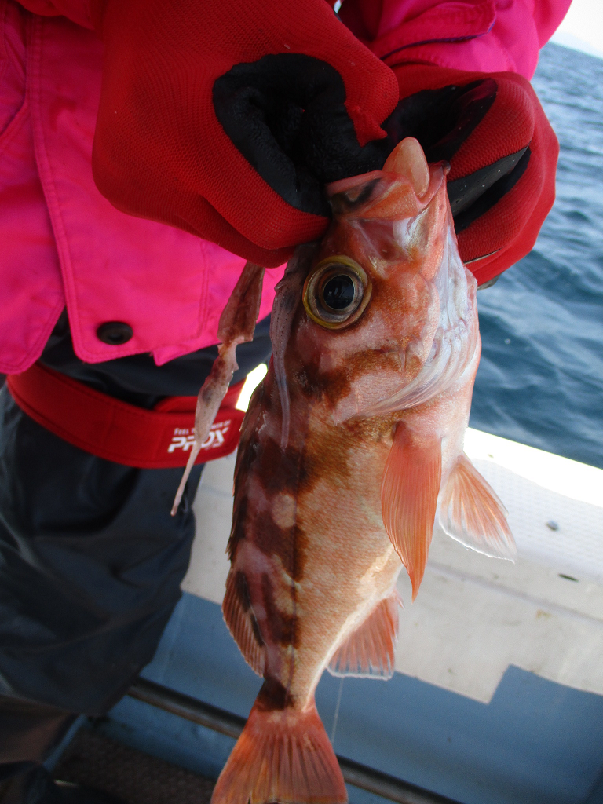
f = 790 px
I'm wondering how far the belt at (124, 421) is from the red glove at (482, 156). Use cm. A rough figure will do. ~23 centimeters
what is distance of the belt at (124, 421) to the camera
Use cm. A rough figure will do. ~43 centimeters
